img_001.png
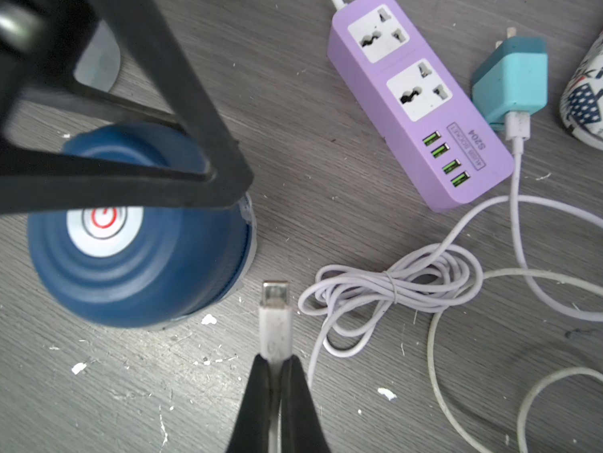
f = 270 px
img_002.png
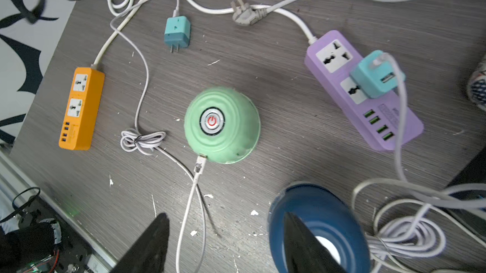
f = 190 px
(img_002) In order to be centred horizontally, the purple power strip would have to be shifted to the left.
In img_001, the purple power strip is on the right.
